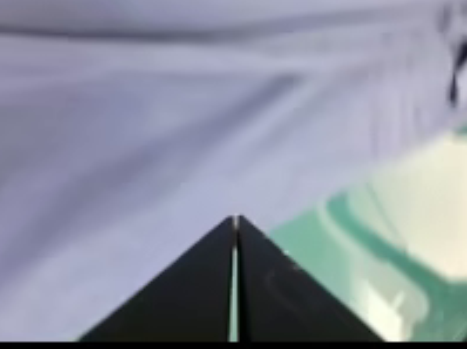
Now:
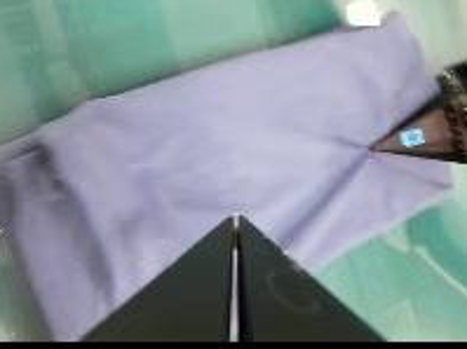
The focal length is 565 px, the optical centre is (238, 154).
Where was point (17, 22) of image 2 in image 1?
out of view
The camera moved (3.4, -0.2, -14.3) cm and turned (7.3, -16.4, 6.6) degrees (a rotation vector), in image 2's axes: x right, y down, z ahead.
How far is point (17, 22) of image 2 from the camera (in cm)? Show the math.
Same point in image 1: out of view, so can't triangulate
Estimated depth ≈ 39.5 cm
